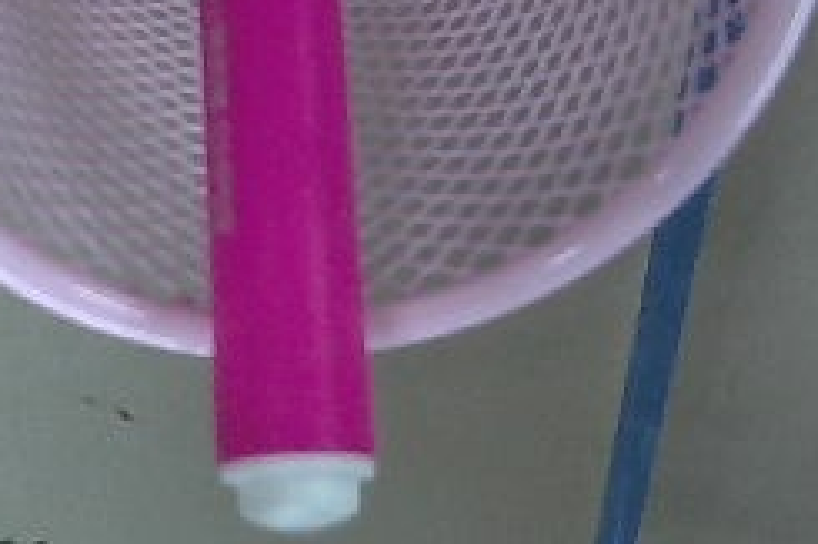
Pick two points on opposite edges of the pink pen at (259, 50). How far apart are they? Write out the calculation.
Real size ≈ 1.4 cm
Edges: (205, 55), (341, 45)
Size in the image = √((341 − 205)² + (55 − 45)²) = 136 px
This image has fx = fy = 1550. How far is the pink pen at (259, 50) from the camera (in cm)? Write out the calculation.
Distance = focal length × real size ÷ size in the image = 1550 × 1.4 ÷ 136 = 16.0 cm
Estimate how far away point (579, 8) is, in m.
0.177
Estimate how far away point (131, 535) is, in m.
0.343
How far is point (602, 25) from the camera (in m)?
0.173
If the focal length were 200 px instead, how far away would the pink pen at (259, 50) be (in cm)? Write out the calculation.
Distance = focal length × real size ÷ size in the image = 200 × 1.4 ÷ 136 = 2.1 cm
